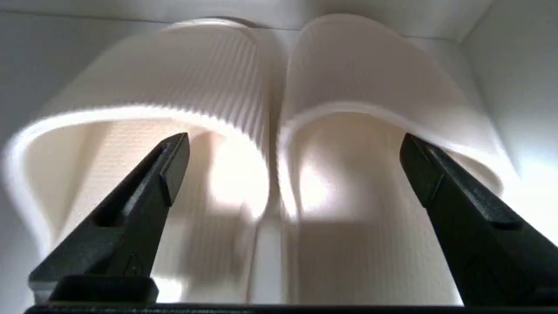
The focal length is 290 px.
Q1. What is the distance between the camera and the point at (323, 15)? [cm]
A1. Somewhere near 17.8 cm.

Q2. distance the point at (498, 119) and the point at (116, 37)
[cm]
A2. I'd say 23.5 cm.

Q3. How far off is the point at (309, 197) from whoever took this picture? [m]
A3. Its depth is about 0.135 m.

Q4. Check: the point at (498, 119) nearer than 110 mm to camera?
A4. No.

